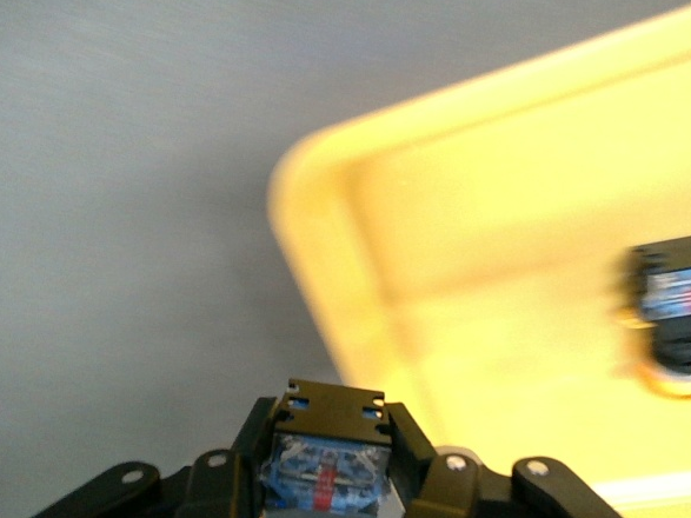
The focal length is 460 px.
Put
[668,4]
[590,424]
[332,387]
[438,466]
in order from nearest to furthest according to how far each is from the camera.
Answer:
[438,466], [332,387], [668,4], [590,424]

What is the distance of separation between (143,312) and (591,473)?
30.8cm

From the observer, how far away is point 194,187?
0.238 metres

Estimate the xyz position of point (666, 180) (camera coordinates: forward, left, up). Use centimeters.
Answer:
(20.5, -14.7, 3.6)

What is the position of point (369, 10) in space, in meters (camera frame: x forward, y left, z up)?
(0.191, -0.010, 0.104)

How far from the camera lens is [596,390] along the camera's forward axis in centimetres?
26.2

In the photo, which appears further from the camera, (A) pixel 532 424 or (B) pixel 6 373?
(B) pixel 6 373

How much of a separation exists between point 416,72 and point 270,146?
76mm

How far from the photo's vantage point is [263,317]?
270mm

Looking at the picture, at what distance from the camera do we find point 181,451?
0.335 metres

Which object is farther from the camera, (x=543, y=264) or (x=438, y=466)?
(x=543, y=264)

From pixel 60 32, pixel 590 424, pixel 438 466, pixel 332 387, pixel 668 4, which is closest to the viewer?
pixel 438 466

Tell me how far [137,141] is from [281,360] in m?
0.148

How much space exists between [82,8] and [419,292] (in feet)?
0.679

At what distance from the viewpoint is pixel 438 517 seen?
0.289ft

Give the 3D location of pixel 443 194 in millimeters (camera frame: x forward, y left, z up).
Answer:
(220, -47, 31)

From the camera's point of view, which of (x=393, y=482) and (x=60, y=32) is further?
(x=60, y=32)

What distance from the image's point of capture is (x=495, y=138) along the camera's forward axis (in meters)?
0.206

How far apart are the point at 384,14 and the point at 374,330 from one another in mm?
151

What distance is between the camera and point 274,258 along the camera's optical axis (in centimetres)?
25.1

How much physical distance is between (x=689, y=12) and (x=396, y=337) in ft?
0.618

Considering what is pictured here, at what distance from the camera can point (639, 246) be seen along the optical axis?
219mm

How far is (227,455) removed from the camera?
122 mm
